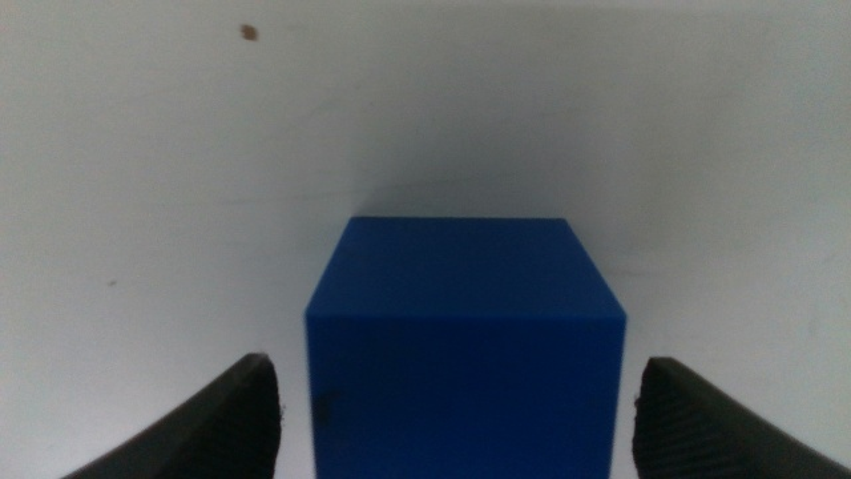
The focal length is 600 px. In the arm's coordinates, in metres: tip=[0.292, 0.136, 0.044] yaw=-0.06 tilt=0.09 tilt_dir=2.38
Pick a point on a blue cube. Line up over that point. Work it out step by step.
Blue cube: at (466, 349)
Going straight down, the gripper lands at: (458, 399)
Error right in the picture ≈ 0.001 m
Error up in the picture ≈ 0.016 m
Picture right, in the arm's axes = (cos(yaw), sin(yaw)) = (cos(-0.06), sin(-0.06)) = (0.998, -0.060)
Picture up, in the arm's axes = (-sin(yaw), cos(yaw)) = (0.060, 0.998)
Move = error right × picture right + error up × picture up = 0.001 × (0.998, -0.060) + 0.016 × (0.060, 0.998) = (0.002, 0.016) m
New position = tip + move = (0.292, 0.136) + (0.002, 0.016) = (0.294, 0.152) m
Distance to move = √(0.002² + 0.016²) = 0.016 m
Lined up before the move (within 0.02 m)? 0.016 < 0.02, so yes
